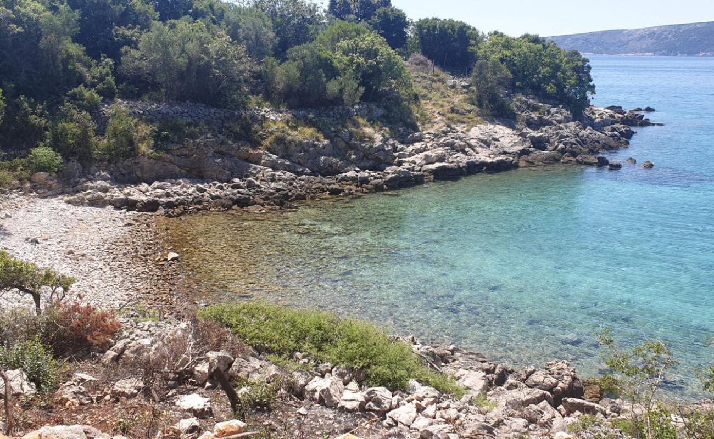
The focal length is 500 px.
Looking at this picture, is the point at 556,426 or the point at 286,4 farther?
the point at 286,4

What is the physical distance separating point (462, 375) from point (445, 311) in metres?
5.54

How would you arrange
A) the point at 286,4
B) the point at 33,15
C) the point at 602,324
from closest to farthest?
the point at 602,324, the point at 33,15, the point at 286,4

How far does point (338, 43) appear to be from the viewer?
59688 mm

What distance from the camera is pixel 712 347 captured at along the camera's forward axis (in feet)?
65.5

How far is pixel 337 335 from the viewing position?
16359 millimetres

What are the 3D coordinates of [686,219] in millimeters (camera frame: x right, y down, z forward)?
(24061, 20, 36406)

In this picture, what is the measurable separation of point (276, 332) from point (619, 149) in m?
62.5

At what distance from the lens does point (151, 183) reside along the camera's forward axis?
38531 millimetres

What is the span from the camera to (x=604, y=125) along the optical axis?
7694 cm

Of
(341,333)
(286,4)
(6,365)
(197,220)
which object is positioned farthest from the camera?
(286,4)

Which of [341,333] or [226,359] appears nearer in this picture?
[226,359]

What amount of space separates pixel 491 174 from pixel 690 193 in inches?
683

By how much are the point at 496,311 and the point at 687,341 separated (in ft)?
25.0

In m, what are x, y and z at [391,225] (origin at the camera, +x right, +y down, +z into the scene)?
(2.43, 0.44, 34.75)

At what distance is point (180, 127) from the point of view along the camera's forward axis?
137ft

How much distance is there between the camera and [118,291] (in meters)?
22.3

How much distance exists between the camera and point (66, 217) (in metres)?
30.6

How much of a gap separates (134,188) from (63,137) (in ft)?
21.1

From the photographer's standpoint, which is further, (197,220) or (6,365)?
(197,220)

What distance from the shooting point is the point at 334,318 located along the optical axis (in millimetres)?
17953

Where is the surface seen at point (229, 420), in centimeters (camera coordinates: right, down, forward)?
(-276, 438, 1085)

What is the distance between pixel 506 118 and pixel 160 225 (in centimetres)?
4792
